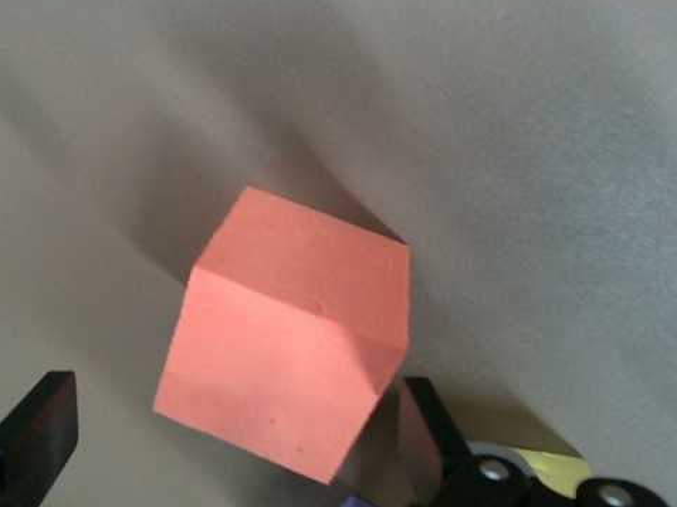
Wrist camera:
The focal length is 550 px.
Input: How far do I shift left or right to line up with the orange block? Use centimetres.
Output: right 1.5
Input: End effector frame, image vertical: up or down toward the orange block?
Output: up
